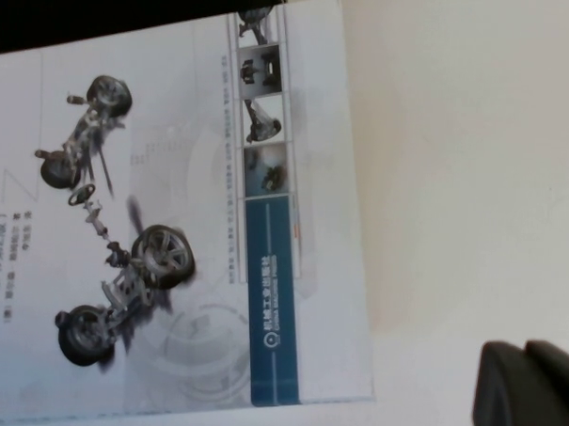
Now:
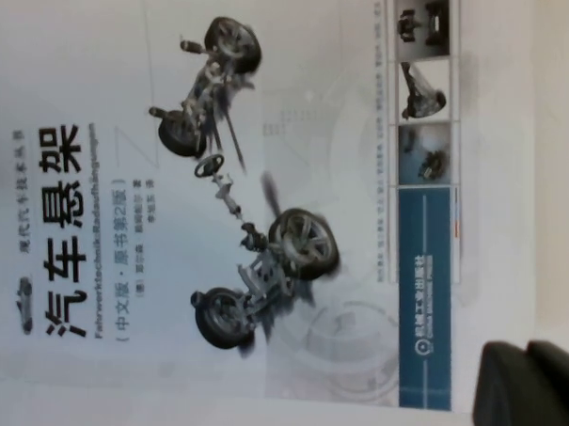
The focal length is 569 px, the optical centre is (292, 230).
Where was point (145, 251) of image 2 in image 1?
[16, 277]
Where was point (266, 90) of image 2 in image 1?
[135, 128]
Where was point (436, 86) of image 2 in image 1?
[273, 116]
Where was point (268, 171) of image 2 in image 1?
[133, 195]
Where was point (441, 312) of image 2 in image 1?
[285, 305]
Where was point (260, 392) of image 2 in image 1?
[119, 406]
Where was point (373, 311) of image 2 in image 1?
[225, 311]
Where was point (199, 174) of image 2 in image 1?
[72, 202]
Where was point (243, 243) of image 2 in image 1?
[107, 260]
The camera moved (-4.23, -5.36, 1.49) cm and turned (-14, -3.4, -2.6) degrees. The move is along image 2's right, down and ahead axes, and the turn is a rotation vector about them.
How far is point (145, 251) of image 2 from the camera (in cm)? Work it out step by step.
In image 1: (16, 277)
Lens distortion: small
Corrected for the turn = (16, 277) rotated by (14, 3.4, 2.6) degrees = (55, 126)
Disparity in y = 126 - 251 = -125 px
Pixels from centre = 126 - 230 = -104 px
Depth = (focal length · move down - pixels from centre · move ahead) / disparity = (569 · (-5.36) - (-104) · 1.49) / (-125) = (-3049.84 - (-154.96)) / (-125) = -2894.88 / (-125) = 23.2 cm
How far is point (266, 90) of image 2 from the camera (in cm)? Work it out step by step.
In image 1: (135, 128)
Lens distortion: small
Corrected for the turn = (135, 128) rotated by (14, 3.4, 2.6) degrees = (168, -29)
Disparity in y = -29 - 90 = -119 px
Pixels from centre = -29 - 230 = -259 px
Depth = (focal length · move down - pixels from centre · move ahead) / disparity = (569 · (-5.36) - (-259) · 1.49) / (-119) = (-3049.84 - (-385.91)) / (-119) = -2663.93 / (-119) = 22.4 cm
